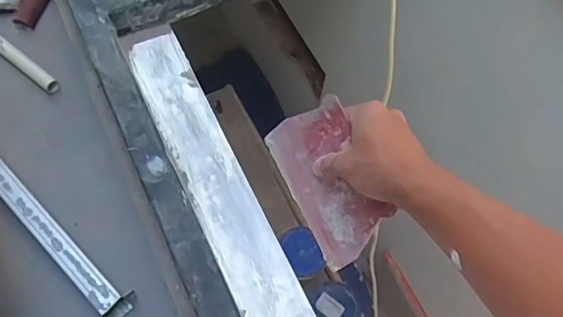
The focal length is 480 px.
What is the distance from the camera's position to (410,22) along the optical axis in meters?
1.735

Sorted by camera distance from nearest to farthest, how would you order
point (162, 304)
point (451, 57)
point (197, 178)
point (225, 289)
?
1. point (225, 289)
2. point (197, 178)
3. point (162, 304)
4. point (451, 57)

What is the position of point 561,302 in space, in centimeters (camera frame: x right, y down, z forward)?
(16.3, 8.4, 27.8)

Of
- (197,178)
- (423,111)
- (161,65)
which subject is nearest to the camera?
(197,178)

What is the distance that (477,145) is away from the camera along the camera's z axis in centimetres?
169.1

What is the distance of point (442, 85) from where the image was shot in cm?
175.2

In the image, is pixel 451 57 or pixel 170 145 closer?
pixel 170 145

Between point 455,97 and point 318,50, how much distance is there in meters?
1.320

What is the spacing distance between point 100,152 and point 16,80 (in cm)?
20.7

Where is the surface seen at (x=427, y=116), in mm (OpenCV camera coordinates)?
(563, -163, 1841)

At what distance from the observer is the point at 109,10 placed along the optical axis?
1.893 ft

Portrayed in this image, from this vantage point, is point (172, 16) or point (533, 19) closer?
point (172, 16)

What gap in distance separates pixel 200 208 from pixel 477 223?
0.309 metres

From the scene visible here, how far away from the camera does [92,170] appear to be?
2.495 ft

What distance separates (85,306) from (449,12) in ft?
4.621

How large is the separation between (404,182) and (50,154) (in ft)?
1.993

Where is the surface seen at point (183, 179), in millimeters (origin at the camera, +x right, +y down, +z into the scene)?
(-114, 24, 555)

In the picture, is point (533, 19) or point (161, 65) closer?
point (161, 65)

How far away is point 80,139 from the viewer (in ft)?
2.555

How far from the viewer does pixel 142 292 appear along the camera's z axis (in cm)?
68.6

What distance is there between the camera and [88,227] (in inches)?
28.41

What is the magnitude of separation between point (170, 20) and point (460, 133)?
1372 mm

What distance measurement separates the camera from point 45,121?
2.594 ft
